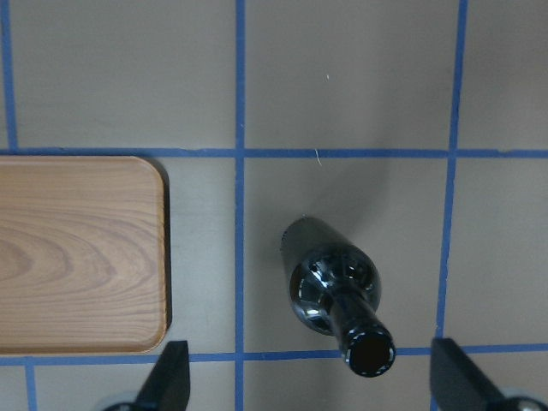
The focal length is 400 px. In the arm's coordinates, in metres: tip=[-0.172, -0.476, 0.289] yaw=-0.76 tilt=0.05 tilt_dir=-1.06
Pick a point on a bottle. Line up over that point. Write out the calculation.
Bottle: pixel (334, 280)
Going straight down, the gripper lands at: (274, 226)
Error right in the picture ~ 0.036 m
Error up in the picture ~ -0.012 m
Picture right, in the arm's axes = (cos(yaw), sin(yaw)) = (cos(-0.76), sin(-0.76)) = (0.725, -0.689)
Picture up, in the arm's axes = (-sin(yaw), cos(yaw)) = (0.689, 0.725)
Move = error right * picture right + error up * picture up = 0.036 * (0.725, -0.689) + (-0.012) * (0.689, 0.725) = (0.018, -0.034) m
Goal = tip + move = (-0.172, -0.476) + (0.018, -0.034) = (-0.154, -0.510) m
Length of the move = sqrt(0.018**2 + (-0.034)**2) = 0.038 m
Lined up before the move (within 0.02 m)? 0.038 >= 0.02, so no
